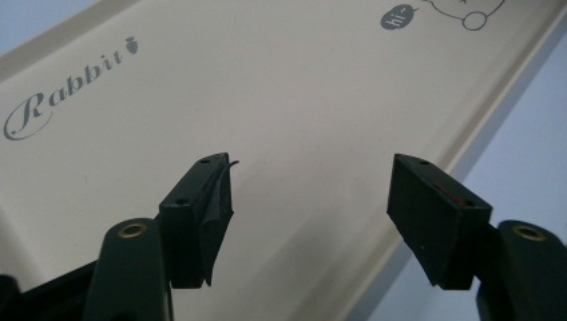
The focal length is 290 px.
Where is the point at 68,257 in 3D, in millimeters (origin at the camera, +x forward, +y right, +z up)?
(138, -103, -46)

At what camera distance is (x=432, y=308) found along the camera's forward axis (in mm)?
119

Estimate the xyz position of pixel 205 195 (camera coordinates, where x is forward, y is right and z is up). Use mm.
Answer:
(77, -21, -9)

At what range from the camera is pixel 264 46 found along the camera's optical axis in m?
0.20

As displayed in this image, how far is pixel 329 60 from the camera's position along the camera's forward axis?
0.622 feet

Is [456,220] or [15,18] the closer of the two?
[456,220]

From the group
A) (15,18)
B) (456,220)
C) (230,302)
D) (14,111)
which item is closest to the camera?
(456,220)

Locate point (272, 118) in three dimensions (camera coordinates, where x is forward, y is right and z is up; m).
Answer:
(0.170, -0.007, 0.025)

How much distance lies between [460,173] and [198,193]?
13.3cm

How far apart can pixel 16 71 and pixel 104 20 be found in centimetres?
7.0

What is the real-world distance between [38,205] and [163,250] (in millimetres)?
138

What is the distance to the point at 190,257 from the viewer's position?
7.2 centimetres

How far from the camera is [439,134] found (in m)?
0.16

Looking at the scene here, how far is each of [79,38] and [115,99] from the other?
0.254 ft

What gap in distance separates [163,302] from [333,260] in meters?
0.09

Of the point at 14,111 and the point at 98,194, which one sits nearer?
the point at 98,194

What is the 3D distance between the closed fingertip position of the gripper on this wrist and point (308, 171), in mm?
39

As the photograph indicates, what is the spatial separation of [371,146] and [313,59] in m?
0.07

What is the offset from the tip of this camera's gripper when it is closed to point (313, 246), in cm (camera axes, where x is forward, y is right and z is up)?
(2.0, 0.4, -3.2)

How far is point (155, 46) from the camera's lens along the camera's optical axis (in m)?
0.21

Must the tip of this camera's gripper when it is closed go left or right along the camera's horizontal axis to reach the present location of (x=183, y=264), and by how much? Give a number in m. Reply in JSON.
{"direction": "left", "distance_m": 0.034}

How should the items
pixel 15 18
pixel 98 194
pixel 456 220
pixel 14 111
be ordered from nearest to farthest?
pixel 456 220 < pixel 98 194 < pixel 14 111 < pixel 15 18

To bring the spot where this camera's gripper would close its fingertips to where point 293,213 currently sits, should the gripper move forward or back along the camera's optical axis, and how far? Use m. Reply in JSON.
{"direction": "forward", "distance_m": 0.028}

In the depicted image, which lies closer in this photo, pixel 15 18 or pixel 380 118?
pixel 380 118

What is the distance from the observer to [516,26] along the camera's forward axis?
19.3 cm

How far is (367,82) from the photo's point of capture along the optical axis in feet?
0.59

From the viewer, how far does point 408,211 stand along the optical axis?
0.09m
